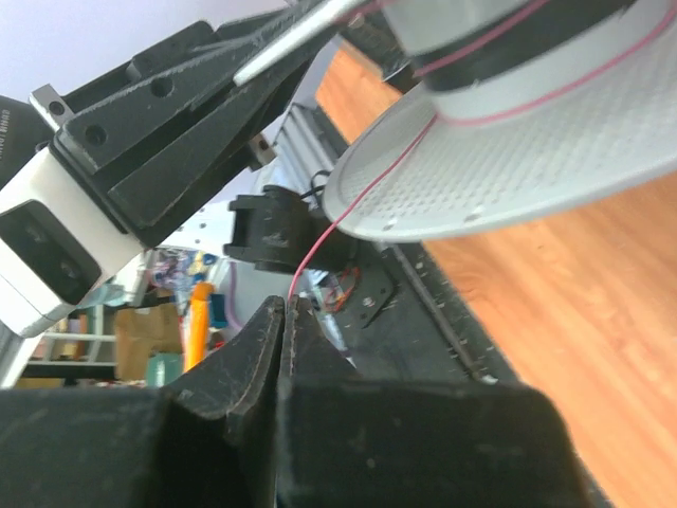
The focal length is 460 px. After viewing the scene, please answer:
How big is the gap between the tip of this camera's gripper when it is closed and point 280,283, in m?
0.534

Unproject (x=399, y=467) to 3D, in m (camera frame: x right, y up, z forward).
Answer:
(0.004, -0.014, 0.030)

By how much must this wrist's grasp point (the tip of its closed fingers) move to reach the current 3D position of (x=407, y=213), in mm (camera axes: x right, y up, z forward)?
(41, 30, 1)

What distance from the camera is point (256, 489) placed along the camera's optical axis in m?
0.070

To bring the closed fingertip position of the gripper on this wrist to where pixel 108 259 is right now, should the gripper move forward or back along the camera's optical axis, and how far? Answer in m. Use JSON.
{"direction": "forward", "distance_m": 0.042}

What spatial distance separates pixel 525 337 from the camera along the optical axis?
36.2 cm

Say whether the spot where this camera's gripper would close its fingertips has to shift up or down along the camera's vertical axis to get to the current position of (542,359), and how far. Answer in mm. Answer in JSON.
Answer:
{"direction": "down", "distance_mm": 61}

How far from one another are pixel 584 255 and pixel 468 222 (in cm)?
25.4

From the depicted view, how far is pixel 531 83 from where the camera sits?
0.476 feet

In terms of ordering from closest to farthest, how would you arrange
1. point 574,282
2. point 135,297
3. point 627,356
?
1. point 627,356
2. point 574,282
3. point 135,297

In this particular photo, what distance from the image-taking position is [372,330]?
497 millimetres

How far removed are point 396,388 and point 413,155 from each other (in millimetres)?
161

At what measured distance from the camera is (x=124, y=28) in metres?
0.570

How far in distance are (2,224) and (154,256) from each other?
1.250 m

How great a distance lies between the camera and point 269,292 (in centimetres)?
70.4

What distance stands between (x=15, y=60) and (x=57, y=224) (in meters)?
0.535

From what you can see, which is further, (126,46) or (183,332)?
(183,332)

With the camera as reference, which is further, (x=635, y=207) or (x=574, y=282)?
(x=574, y=282)

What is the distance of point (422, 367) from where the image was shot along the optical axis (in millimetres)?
434

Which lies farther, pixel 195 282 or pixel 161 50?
pixel 195 282

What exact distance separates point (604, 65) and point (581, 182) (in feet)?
0.182

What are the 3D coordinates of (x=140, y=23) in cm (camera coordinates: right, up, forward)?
(-26.2, 30.4, 57.3)

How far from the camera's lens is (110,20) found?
0.558 metres

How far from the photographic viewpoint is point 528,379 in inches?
13.97

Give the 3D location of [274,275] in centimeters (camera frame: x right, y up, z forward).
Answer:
(-10.0, -3.3, 69.9)

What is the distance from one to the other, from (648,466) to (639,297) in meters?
0.101

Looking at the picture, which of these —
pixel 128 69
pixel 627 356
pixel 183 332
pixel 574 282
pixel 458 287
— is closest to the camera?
pixel 128 69
